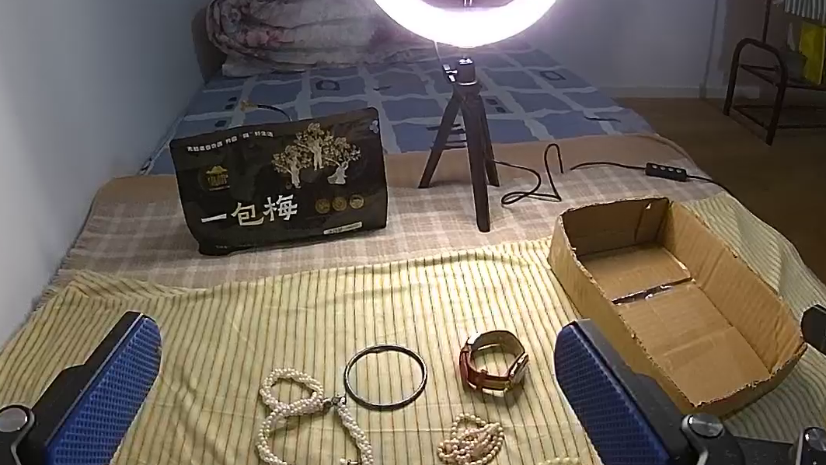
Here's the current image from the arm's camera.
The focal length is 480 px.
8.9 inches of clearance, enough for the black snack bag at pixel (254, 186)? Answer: yes
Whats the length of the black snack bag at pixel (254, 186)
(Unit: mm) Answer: It's about 237 millimeters long.
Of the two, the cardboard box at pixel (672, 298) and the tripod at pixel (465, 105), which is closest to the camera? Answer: Closer: the cardboard box
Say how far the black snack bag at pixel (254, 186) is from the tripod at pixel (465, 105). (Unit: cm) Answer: 26.5 centimeters
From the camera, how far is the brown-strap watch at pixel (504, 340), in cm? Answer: It's about 39.5 centimeters away.
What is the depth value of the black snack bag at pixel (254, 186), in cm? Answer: I'd estimate 53.6 centimeters.
